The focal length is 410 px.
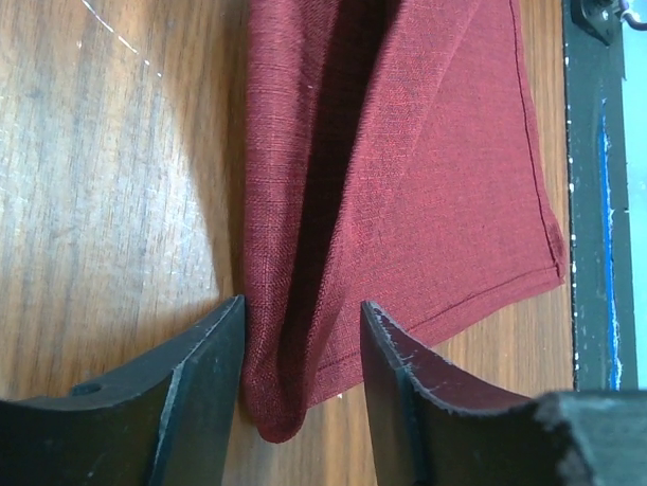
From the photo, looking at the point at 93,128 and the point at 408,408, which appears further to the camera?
the point at 93,128

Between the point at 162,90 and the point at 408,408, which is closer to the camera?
the point at 408,408

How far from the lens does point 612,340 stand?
0.346 meters

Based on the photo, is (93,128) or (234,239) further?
(234,239)

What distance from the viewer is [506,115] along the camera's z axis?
0.278m

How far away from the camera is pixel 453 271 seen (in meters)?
0.227

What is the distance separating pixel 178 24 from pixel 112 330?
0.110 meters

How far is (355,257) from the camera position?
0.172 meters

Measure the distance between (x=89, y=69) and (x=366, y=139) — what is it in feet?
0.330

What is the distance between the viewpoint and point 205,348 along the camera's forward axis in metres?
0.098

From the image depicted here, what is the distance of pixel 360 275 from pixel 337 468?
0.082 meters

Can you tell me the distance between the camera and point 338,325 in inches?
6.76

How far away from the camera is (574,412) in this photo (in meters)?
0.033

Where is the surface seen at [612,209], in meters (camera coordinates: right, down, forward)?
(0.264, -0.031, 0.372)

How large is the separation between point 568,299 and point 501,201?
0.113 meters

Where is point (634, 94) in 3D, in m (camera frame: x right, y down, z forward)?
(0.337, -0.161, 0.441)

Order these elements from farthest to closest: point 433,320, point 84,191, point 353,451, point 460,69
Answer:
point 460,69
point 433,320
point 353,451
point 84,191

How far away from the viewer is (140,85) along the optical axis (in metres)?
0.140

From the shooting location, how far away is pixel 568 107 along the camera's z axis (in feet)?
1.142

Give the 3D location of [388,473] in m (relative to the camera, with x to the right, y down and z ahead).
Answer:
(0.014, 0.050, 0.088)

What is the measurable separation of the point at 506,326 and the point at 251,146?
20.1cm

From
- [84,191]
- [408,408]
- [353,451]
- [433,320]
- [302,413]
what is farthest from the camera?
[433,320]

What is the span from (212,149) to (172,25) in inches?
1.82
